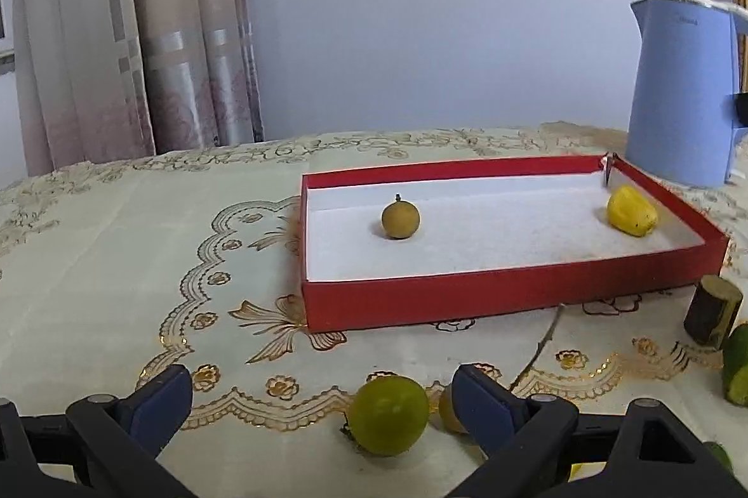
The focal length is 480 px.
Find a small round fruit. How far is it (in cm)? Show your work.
Position in the image: (388, 412)
Edges: (367, 451), (409, 379)
Size in the image = sqrt((409 - 367)**2 + (451 - 379)**2) = 83 px
True size ~ 3.5 cm
Distance = focal length * true size / size in the image = 480 * 3.5 / 83 = 20.2 cm
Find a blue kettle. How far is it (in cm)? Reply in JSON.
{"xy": [681, 134], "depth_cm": 43.2}
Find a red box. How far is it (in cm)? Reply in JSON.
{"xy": [561, 191], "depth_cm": 42.2}
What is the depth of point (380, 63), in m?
1.18
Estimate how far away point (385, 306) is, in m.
0.27
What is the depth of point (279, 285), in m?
0.33
